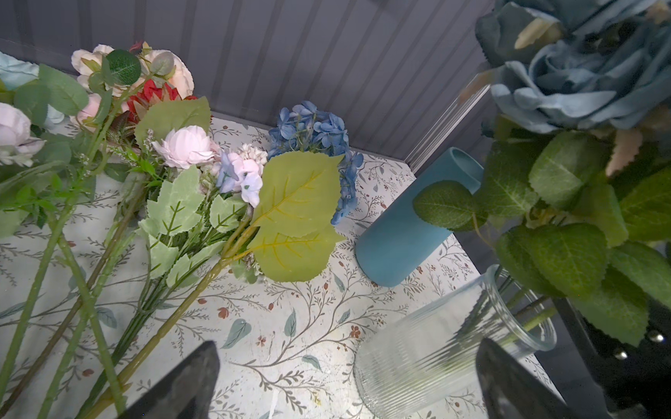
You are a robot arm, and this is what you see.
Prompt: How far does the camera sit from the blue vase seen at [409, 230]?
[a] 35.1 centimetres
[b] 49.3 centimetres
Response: [a] 35.1 centimetres

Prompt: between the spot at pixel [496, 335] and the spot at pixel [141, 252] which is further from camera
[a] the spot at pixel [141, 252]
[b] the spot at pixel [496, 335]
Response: [a] the spot at pixel [141, 252]

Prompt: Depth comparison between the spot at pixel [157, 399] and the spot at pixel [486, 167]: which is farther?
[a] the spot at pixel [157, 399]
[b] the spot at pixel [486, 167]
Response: [b] the spot at pixel [486, 167]

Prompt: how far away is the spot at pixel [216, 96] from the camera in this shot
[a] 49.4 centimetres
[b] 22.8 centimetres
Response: [a] 49.4 centimetres

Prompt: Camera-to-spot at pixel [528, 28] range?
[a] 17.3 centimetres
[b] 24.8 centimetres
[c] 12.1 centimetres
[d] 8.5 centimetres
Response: [c] 12.1 centimetres

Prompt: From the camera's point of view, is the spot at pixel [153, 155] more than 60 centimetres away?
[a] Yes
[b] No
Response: [b] No

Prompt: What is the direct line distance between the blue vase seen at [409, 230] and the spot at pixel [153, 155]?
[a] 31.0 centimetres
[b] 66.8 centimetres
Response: [a] 31.0 centimetres

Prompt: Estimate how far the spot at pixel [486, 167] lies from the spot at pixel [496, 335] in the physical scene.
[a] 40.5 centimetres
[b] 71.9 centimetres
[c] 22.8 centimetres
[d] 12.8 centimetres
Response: [d] 12.8 centimetres

